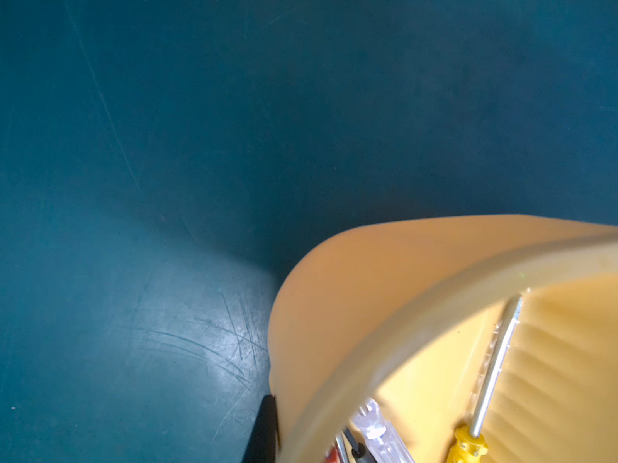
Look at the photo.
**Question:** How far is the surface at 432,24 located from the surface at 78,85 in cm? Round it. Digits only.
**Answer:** 16

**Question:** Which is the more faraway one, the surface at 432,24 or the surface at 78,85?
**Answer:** surface at 432,24

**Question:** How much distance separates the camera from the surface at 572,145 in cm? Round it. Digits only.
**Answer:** 15

